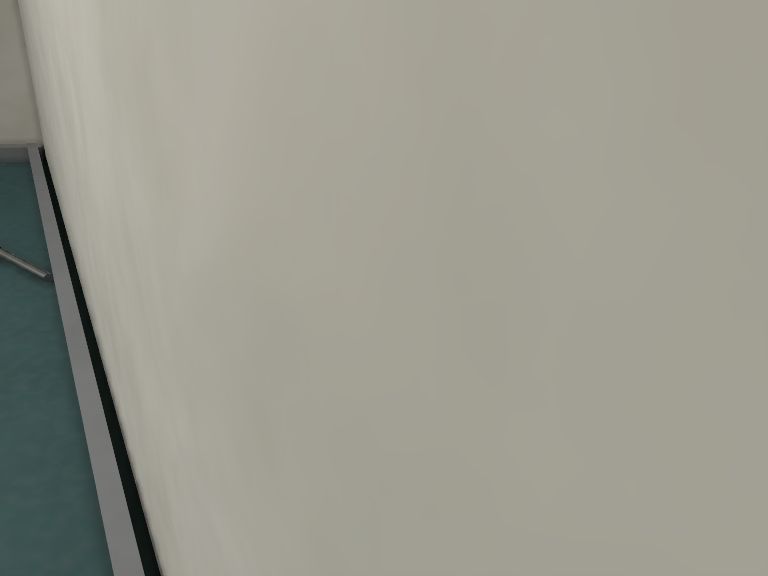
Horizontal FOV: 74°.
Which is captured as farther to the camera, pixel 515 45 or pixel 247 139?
pixel 247 139

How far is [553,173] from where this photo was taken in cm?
12.6

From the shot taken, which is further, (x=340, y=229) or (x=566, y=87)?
(x=340, y=229)

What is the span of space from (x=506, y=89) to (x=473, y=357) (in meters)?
0.079

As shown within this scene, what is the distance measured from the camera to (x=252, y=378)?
363mm

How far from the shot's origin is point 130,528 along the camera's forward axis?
1300mm

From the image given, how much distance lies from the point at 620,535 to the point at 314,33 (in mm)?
207

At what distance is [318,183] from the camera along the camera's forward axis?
230 millimetres

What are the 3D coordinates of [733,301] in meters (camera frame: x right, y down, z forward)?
(0.066, 0.003, 0.097)

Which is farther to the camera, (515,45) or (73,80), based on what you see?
(73,80)

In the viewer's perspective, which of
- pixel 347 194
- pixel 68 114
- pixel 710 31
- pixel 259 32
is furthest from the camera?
pixel 68 114

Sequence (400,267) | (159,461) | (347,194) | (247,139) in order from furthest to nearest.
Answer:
1. (159,461)
2. (247,139)
3. (347,194)
4. (400,267)

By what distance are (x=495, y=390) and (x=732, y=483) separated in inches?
2.55

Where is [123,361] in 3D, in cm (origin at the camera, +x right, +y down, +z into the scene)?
(-60.9, 17.2, 119.2)

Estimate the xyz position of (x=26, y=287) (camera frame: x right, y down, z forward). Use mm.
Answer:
(-1594, -2, 2272)

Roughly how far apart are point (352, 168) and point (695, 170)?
0.130 metres

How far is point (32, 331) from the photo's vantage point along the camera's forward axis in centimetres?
202.9

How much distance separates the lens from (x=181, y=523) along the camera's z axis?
31.89 inches

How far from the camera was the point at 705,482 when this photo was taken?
0.351 ft

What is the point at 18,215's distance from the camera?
9.275ft

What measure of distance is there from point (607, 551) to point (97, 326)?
2010 mm

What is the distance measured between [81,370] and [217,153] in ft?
5.653

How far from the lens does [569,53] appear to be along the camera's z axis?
0.117 meters
